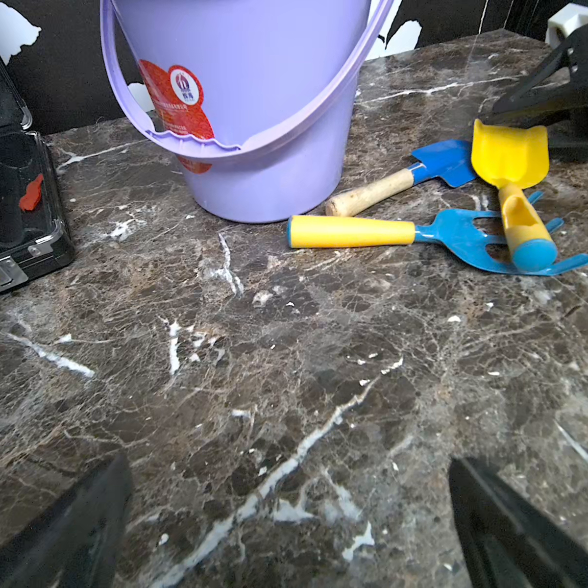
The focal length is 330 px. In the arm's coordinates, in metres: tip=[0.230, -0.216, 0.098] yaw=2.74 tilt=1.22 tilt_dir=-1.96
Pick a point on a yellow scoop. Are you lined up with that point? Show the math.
Yellow scoop: pixel (509, 152)
Spot straight below the gripper: (294, 528)
Offset right in the image ≈ 0.214 m
Offset up in the image ≈ 0.278 m
Image right, in the arm's axes = (cos(yaw), sin(yaw)) = (cos(2.74), sin(2.74)) = (-0.920, 0.391)
Image up, in the arm's axes = (-sin(yaw), cos(yaw)) = (-0.391, -0.920)
Move = offset right · image right + offset up · image up = 0.214 · (-0.920, 0.391) + 0.278 · (-0.391, -0.920) = (-0.306, -0.172) m
Target = tip + move = (0.230, -0.216) + (-0.306, -0.172) = (-0.076, -0.388) m
Distance to move = √((-0.306)² + (-0.172)²) = 0.351 m
Lined up (within 0.02 m)? 0.351 ≥ 0.02, so no
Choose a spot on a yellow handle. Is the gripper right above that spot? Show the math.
Yellow handle: pixel (313, 231)
Spot straight below the gripper: (294, 528)
Offset right in the image ≈ 0.019 m
Offset up in the image ≈ 0.182 m
Image right, in the arm's axes = (cos(yaw), sin(yaw)) = (cos(2.74), sin(2.74)) = (-0.920, 0.391)
Image up, in the arm's axes = (-sin(yaw), cos(yaw)) = (-0.391, -0.920)
Move = offset right · image right + offset up · image up = 0.019 · (-0.920, 0.391) + 0.182 · (-0.391, -0.920) = (-0.089, -0.160) m
Target = tip + move = (0.230, -0.216) + (-0.089, -0.160) = (0.141, -0.376) m
Distance to move = √((-0.089)² + (-0.160)²) = 0.183 m
Lined up (within 0.02 m)? 0.183 ≥ 0.02, so no
